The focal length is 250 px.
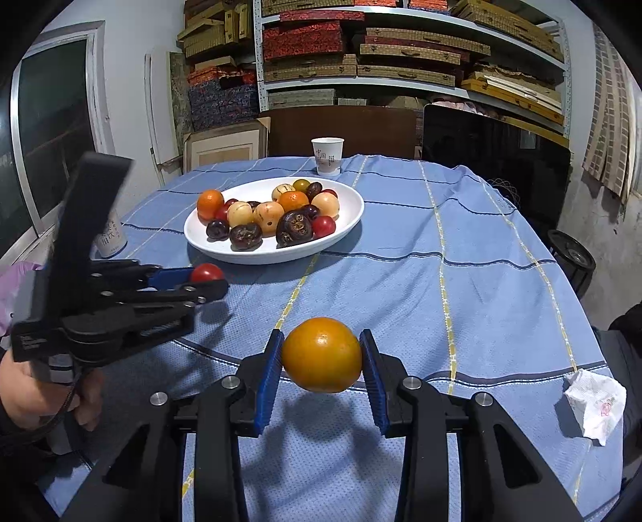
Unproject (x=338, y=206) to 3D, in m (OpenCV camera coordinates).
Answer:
(0.022, -0.094, 0.336)

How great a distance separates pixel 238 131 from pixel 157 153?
56.9 centimetres

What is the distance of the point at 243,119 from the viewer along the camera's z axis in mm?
1308

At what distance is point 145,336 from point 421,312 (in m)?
0.22

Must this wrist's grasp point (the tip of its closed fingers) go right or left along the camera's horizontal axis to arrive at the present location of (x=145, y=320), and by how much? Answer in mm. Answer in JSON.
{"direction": "left", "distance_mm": 91}

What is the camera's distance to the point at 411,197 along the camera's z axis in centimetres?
42.9

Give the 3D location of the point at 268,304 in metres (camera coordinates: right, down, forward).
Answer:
(-0.052, 0.030, 0.236)

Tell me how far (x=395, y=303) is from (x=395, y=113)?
1254 mm

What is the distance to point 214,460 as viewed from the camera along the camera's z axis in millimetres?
43

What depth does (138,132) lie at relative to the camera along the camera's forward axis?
998 mm

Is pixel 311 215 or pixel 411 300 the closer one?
pixel 411 300

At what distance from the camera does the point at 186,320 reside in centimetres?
12.7

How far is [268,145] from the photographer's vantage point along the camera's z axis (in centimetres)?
129.3

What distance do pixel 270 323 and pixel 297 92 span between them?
143.1 cm

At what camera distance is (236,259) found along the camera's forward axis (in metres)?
0.25

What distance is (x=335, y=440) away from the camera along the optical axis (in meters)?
0.14

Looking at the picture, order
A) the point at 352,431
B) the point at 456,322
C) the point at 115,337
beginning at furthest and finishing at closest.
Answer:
1. the point at 456,322
2. the point at 352,431
3. the point at 115,337

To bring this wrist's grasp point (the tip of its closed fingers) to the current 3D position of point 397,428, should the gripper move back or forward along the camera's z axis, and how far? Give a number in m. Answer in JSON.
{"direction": "back", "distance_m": 0.068}

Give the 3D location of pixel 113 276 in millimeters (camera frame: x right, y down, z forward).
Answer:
(-159, 2, 138)

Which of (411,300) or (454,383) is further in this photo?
(411,300)

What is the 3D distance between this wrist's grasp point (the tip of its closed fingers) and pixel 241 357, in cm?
9.8

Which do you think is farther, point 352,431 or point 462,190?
point 462,190

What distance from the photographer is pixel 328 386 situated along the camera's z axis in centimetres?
10.1

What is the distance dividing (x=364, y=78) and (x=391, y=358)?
4.635ft

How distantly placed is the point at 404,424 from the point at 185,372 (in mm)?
186

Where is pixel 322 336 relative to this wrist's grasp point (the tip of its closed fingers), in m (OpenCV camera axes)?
(-0.001, -0.010, -0.025)

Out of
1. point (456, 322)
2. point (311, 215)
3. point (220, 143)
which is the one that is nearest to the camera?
point (456, 322)
